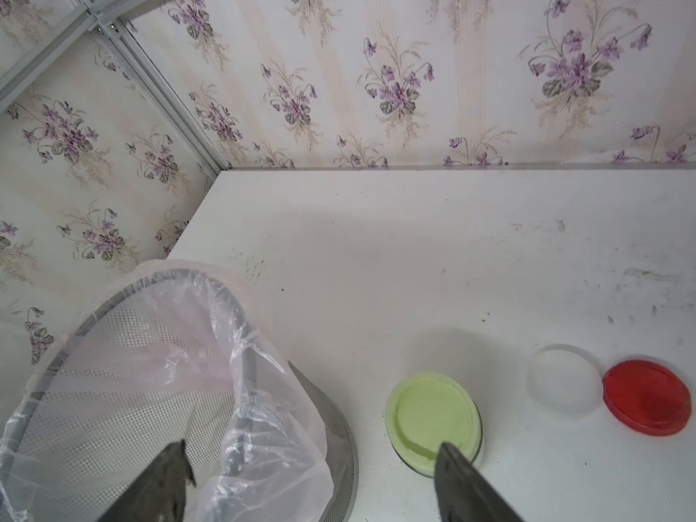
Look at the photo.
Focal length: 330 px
| the green-lidded jar at [432, 420] depth value (centimetres) | 31 |
| straight-line distance the green-lidded jar at [432, 420] to the surface at [567, 134] (centimetres) | 46 |
| the surface at [234, 336] camera depth (centimetres) | 21 |
| the white lid at [564, 379] camera depth (centimetres) | 38 |
| the red lid at [646, 396] z-depth (centimetres) | 35 |
